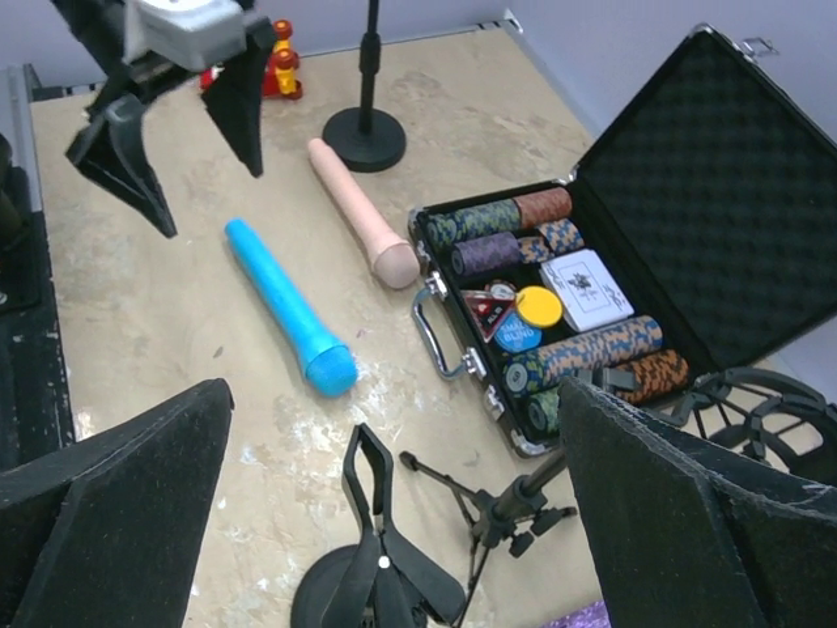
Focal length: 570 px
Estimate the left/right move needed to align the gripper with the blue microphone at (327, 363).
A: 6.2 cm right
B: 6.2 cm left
B
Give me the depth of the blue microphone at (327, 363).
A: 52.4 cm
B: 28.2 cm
A
